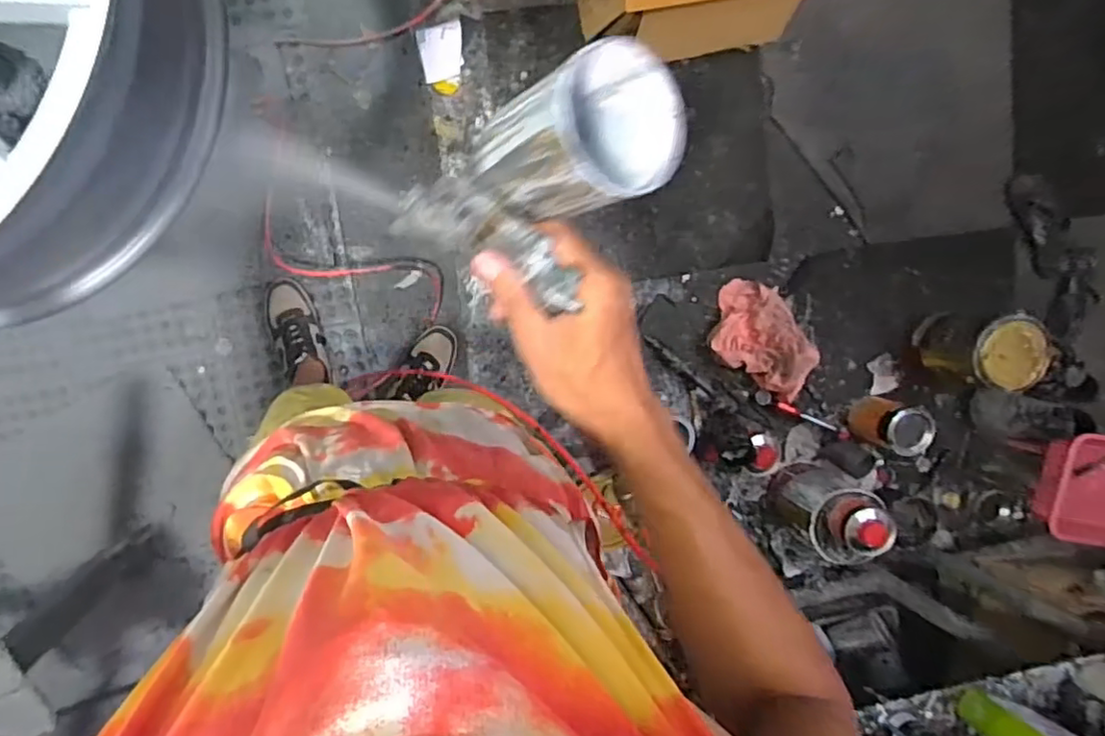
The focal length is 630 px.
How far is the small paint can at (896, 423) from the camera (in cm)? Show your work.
Edges: (845, 414), (934, 438)
Actual span ≈ 21.3 cm
Span in pixels = √((934 - 845)² + (438 - 414)²) = 92 px
Distance = focal length × actual span / span in pixels = 630 × 21.3 / 92 = 145.9 cm
